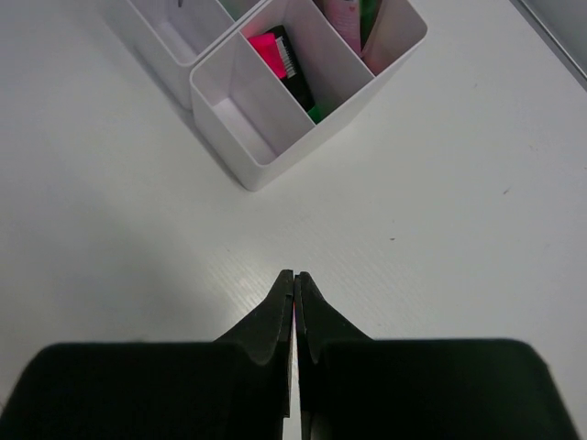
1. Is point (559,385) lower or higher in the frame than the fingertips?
lower
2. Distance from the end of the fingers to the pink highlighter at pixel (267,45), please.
8.0 inches
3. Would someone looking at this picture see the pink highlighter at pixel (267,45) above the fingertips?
yes
